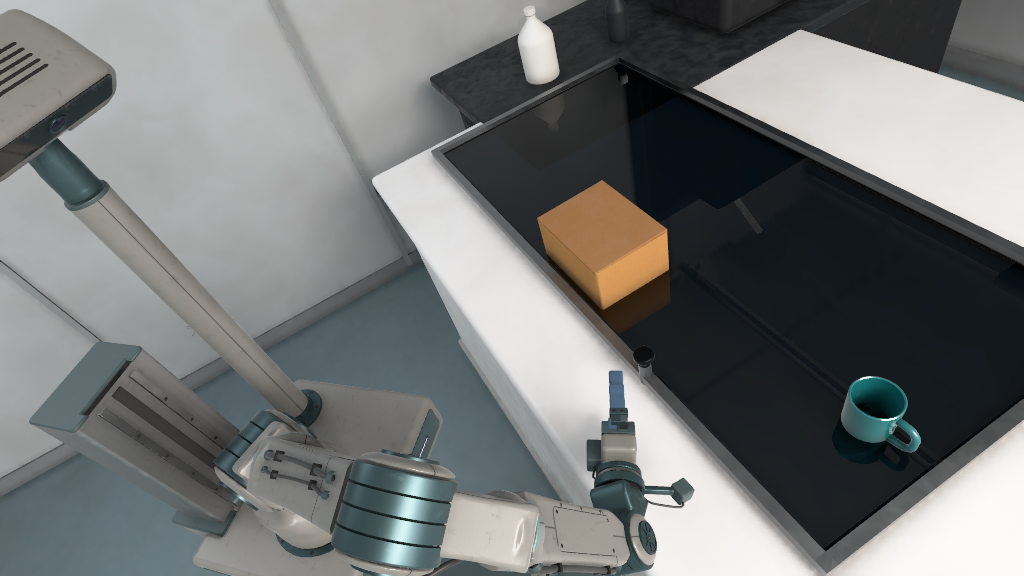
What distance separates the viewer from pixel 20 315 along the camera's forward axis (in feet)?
6.662

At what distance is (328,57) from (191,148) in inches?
22.42

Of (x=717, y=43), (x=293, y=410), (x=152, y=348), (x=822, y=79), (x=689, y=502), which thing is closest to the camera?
(x=689, y=502)

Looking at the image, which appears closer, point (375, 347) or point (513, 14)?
point (513, 14)

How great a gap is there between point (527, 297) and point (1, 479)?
2511 mm

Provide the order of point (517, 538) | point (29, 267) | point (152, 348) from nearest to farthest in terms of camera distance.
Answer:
point (517, 538)
point (29, 267)
point (152, 348)

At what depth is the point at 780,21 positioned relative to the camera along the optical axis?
1741 mm

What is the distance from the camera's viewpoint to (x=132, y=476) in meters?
0.839

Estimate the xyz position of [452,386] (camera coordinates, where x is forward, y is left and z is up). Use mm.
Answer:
(2226, 231, -382)

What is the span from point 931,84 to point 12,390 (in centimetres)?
313.4

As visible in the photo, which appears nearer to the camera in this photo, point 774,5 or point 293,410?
point 293,410

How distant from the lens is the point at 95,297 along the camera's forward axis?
2120 mm

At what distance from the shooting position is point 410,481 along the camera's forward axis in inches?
19.14

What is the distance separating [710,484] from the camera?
0.889m

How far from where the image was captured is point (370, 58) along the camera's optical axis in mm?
2103

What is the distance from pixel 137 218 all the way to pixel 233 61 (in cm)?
140.5

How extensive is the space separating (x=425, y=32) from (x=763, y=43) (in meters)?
1.181

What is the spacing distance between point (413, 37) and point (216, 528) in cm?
178.7

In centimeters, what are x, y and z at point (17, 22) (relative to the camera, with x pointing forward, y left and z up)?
(58.0, 49.9, 26.8)

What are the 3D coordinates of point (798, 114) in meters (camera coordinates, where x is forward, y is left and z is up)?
(1.436, -0.716, 0.434)

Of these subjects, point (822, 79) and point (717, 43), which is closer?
point (822, 79)

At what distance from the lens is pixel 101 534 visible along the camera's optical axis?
84.61 inches

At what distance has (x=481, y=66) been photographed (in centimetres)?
200.6
